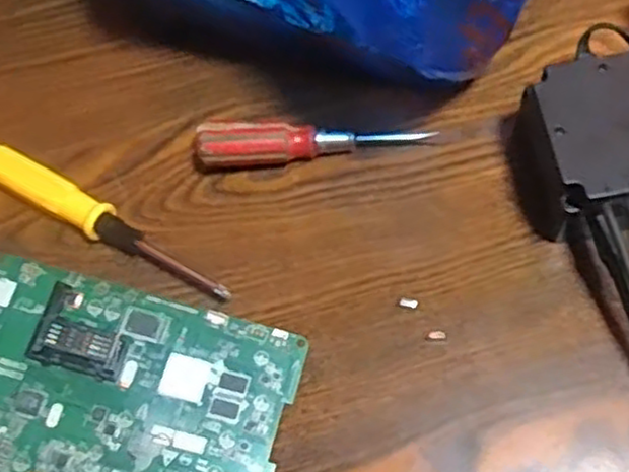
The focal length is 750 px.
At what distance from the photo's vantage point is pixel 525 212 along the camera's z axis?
0.389m

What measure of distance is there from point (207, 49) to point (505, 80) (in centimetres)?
17.5

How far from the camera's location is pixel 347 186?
0.411 m

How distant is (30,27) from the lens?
48.5 cm

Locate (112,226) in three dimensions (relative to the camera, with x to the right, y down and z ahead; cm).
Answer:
(-10.3, -0.4, 39.7)

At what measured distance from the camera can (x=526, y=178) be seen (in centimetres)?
39.4

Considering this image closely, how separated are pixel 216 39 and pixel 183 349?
0.614 ft

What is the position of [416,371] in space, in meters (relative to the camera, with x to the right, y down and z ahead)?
(0.050, 0.066, 0.359)

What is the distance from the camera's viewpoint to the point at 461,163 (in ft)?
1.335

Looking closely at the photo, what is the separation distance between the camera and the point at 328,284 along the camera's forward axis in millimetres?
385

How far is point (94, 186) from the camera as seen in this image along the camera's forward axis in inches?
16.51

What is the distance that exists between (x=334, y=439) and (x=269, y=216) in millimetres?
126

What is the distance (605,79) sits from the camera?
0.363 metres

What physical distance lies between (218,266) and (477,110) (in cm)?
16.8

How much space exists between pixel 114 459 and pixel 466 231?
20.6cm

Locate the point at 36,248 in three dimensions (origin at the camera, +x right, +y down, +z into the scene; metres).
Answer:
(-0.148, 0.008, 0.413)

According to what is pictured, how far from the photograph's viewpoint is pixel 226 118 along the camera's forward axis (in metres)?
0.432
